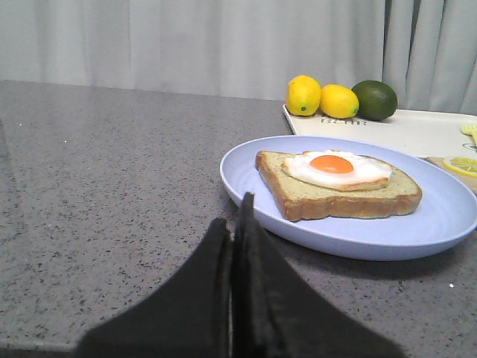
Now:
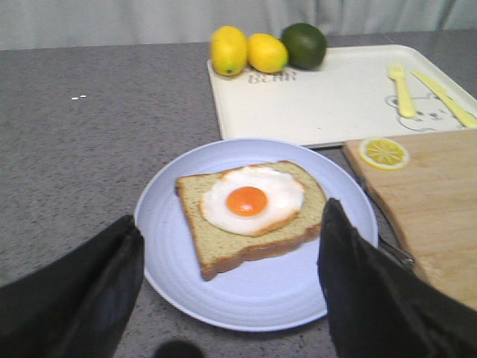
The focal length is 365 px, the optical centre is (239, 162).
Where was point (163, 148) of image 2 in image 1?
hidden
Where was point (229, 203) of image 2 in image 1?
[313, 164]
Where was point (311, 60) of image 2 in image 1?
[382, 109]
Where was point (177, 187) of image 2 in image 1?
[259, 157]
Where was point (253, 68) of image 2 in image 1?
[324, 115]
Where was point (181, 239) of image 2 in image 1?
[261, 196]
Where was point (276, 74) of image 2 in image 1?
[347, 120]
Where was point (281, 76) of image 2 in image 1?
[352, 122]
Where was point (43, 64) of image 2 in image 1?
[139, 97]
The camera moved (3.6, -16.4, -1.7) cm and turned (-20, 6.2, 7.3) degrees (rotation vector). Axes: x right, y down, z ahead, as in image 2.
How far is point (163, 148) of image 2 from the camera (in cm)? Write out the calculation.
Same point in image 1: hidden, so can't triangulate
Depth by eye ≈ 46.5 cm
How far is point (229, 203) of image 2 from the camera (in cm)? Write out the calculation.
Same point in image 1: (313, 164)
Lens distortion: small
Corrected for the turn = (313, 164) rotated by (20, -6.2, -7.3) degrees = (267, 25)
Disparity in y = 25 − 203 = -178 px
Pixels from centre = 25 − 162 = -137 px
Depth = (focal length × move down − pixels from centre × move ahead) ÷ disparity = (365 × (-16.4) − (-137) × (-1.7)) ÷ (-178) = (-5986 − 232.9) ÷ (-178) = -6218.9 ÷ (-178) = 34.9 cm
